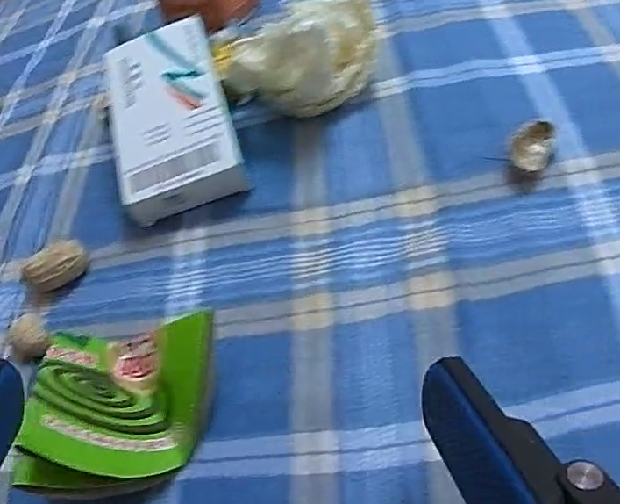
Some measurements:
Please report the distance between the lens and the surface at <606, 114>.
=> Around 7.7 inches
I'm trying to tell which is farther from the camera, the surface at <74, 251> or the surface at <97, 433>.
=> The surface at <74, 251>
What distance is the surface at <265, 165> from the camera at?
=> Around 8.6 inches
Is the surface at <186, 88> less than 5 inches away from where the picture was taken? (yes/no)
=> No
